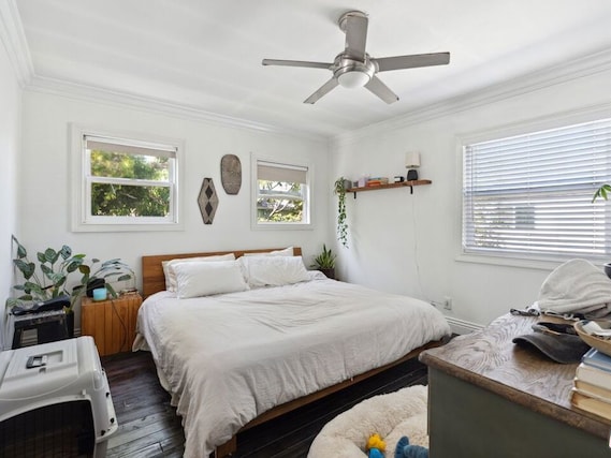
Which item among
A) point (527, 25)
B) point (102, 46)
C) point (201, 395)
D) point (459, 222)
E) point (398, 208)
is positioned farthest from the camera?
point (398, 208)

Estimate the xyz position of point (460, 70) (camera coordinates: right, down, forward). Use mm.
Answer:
(1347, -1381, 2725)

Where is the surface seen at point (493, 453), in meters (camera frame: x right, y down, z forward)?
(0.41, 0.48, 0.67)

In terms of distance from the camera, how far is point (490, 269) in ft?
10.3

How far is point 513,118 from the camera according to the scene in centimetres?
296

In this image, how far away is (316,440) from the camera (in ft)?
5.26

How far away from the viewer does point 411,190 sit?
12.6ft

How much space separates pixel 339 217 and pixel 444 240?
170 cm

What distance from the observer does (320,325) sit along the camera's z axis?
2.23 meters

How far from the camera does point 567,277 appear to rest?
131 cm

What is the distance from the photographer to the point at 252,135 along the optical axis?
14.3ft

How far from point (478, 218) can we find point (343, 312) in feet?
6.09

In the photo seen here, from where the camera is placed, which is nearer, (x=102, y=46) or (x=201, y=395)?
(x=201, y=395)

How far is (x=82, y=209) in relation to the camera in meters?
3.27

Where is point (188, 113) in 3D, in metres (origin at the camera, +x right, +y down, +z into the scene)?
(-1.36, -1.36, 3.81)

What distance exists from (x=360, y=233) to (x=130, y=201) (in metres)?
2.89

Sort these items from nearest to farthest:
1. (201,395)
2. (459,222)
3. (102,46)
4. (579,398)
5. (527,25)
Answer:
(579,398)
(201,395)
(527,25)
(102,46)
(459,222)

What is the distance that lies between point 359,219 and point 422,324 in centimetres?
216

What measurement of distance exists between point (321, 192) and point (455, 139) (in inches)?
84.1

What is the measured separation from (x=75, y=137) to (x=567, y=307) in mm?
4036

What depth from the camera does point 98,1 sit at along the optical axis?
199cm

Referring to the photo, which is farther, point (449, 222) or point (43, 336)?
point (449, 222)

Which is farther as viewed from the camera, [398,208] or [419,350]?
[398,208]
